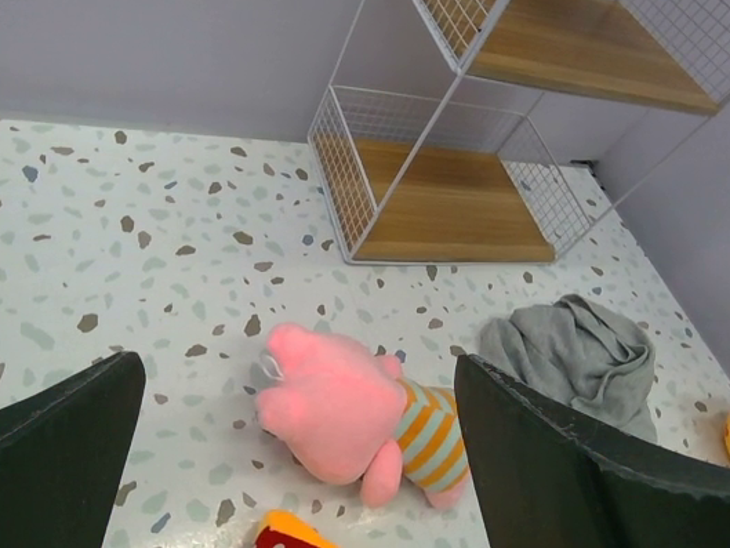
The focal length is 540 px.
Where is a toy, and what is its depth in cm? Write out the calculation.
Pixel: (344, 412)
Endpoints: (280, 375), (465, 478)
Size in pixels = √((465 - 280)² + (478 - 375)²) = 212 px
Real size ≈ 16.3 cm
Depth = focal length · real size / size in pixels = 540 · 16.3 / 212 = 41.5 cm
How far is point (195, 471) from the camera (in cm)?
40.6
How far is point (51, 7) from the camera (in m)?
0.483
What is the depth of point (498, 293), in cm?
63.5
